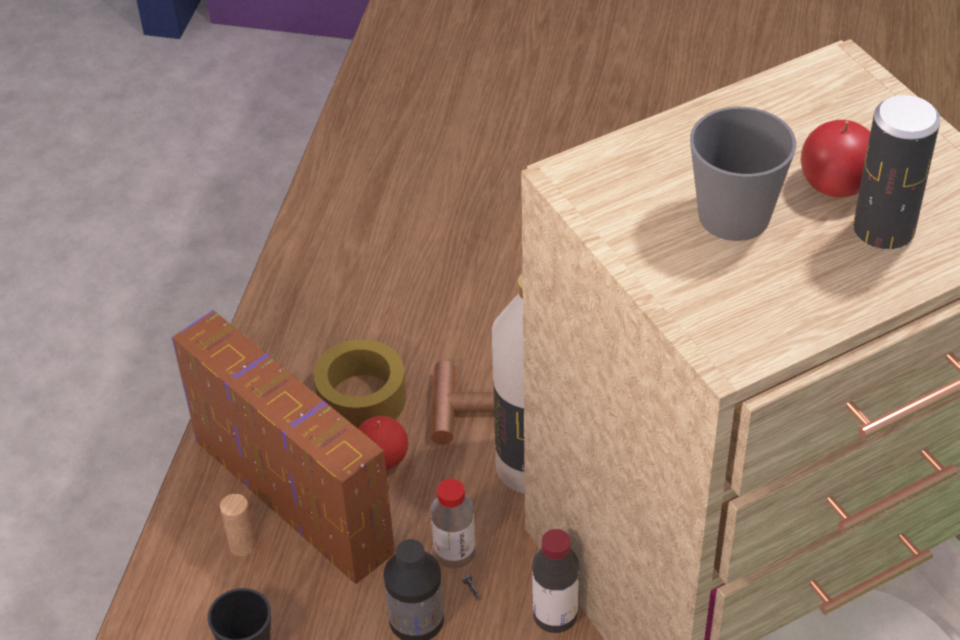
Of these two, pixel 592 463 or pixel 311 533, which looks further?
pixel 311 533

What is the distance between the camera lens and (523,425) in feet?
6.186

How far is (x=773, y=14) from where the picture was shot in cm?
258.1

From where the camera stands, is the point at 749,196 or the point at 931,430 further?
the point at 931,430

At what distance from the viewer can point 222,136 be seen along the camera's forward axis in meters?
3.459

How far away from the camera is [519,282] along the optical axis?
5.828ft

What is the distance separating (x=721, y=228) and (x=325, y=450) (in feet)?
1.763

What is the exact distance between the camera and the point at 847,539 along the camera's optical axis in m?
1.613

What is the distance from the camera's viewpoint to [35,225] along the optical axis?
3.294 metres

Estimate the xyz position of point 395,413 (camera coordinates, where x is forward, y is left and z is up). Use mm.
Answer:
(2051, 102, -113)

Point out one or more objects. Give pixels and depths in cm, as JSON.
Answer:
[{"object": "bottle", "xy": [555, 583], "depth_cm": 177.7}]

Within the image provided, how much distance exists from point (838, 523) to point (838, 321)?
21.5 cm

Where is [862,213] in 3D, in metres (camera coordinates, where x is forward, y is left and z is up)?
(1.444, -0.325, 0.091)

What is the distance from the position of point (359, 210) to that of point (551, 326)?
29.22 inches

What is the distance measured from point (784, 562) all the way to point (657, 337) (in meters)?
0.305

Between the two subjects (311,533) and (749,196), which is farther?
(311,533)

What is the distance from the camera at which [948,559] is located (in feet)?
5.909

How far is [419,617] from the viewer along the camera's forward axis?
1.808 m
